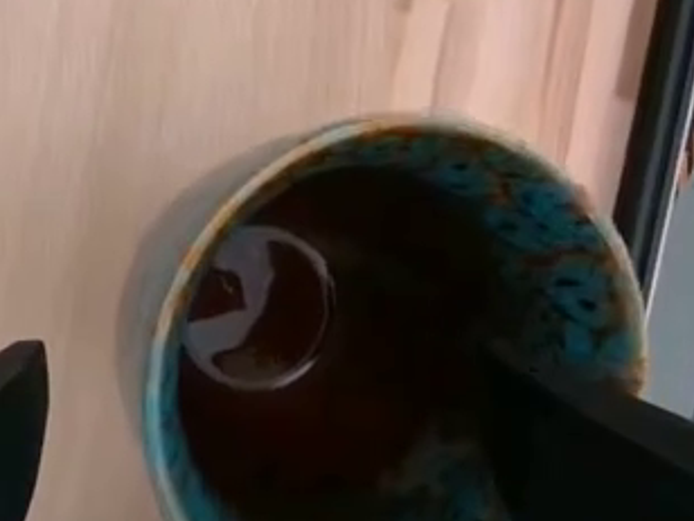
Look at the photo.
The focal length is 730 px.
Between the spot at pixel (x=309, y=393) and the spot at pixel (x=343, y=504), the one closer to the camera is the spot at pixel (x=343, y=504).
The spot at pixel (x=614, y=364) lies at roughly 0.159 m from the camera.
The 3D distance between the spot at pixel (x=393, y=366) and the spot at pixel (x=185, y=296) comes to 0.104 m.
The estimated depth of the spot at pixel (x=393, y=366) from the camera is 0.214 m.
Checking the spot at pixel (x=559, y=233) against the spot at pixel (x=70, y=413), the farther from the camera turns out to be the spot at pixel (x=70, y=413).
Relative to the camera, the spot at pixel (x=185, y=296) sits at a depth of 0.121 m.
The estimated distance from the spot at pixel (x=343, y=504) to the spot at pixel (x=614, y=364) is 0.072 m.
